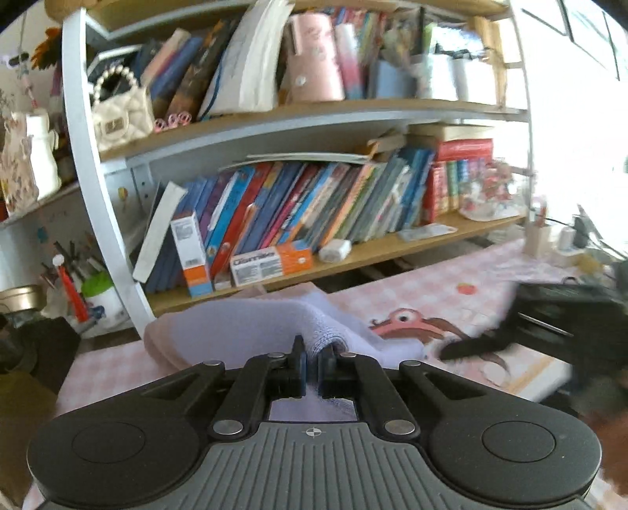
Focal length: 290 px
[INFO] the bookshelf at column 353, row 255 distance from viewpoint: 56.2 cm
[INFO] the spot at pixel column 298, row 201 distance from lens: 52.9 cm
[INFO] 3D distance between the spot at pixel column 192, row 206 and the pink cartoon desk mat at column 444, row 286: 47.1 cm
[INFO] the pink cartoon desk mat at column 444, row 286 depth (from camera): 48.4 cm
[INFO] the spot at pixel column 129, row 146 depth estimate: 35.5 cm
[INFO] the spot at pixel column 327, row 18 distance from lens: 34.9 cm
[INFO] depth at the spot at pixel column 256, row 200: 51.5 cm
